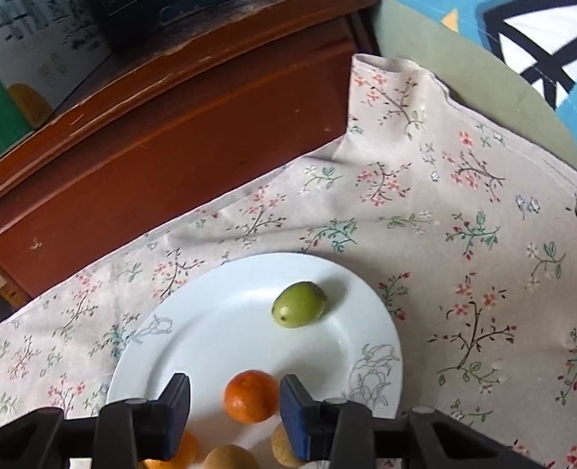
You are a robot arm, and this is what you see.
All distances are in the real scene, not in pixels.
The direct distance between pixel (284, 445) and pixel (167, 301) works out to one hundred sixty-eight millimetres.
Pixel (284, 445) lies at roughly one hundred eighty-one millimetres from the camera.
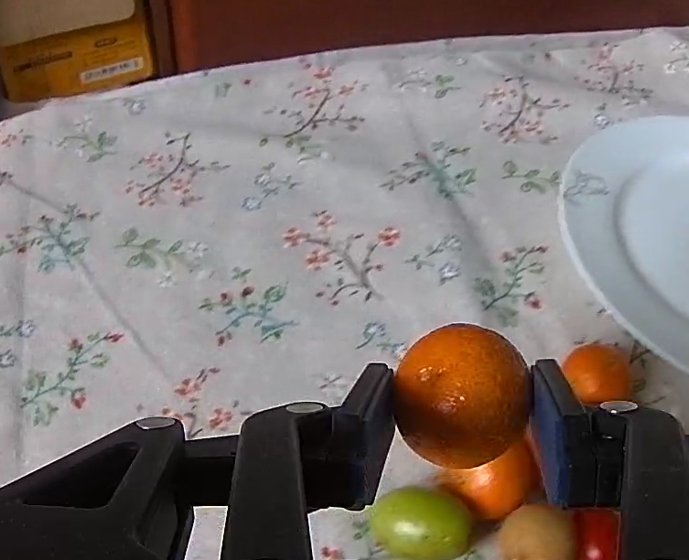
The direct distance between pixel (169, 499) and pixel (249, 493) works out to fourteen millimetres.
Pixel (212, 2) lies at roughly three hundred sixty-five millimetres from the camera.
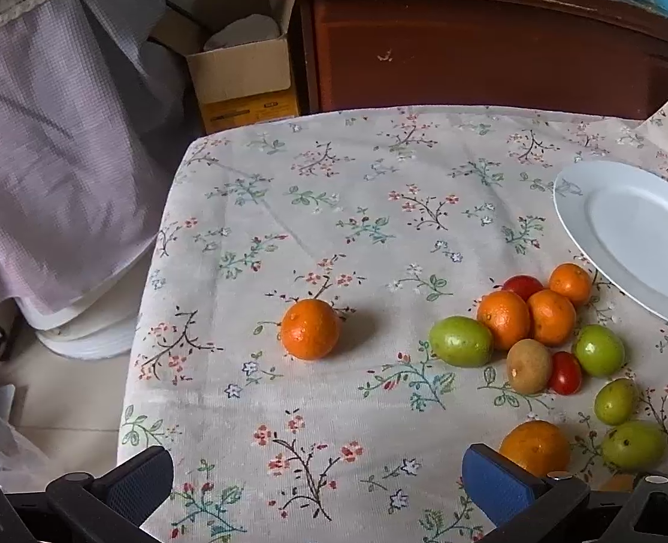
The direct distance between pixel (1, 180) and pixel (547, 356) works out to five hundred seventy-four millimetres.
Pixel (547, 356) lies at roughly two hundred seventeen millimetres from the camera.
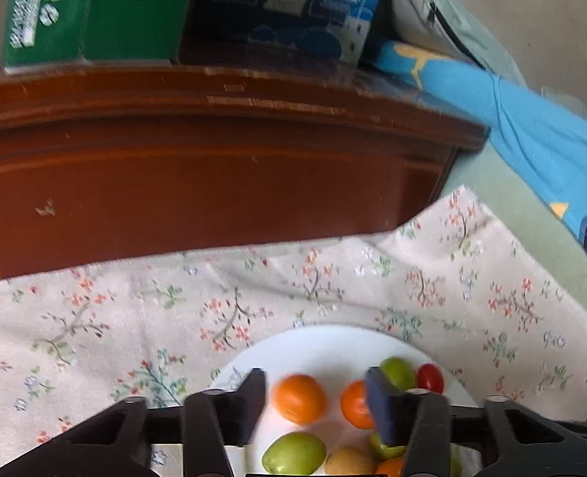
The direct distance between pixel (573, 84) and pixel (217, 210) works out to one thousand two hundred forty-three millimetres.
Pixel (430, 139) lies at roughly three hundred ten millimetres from the camera.
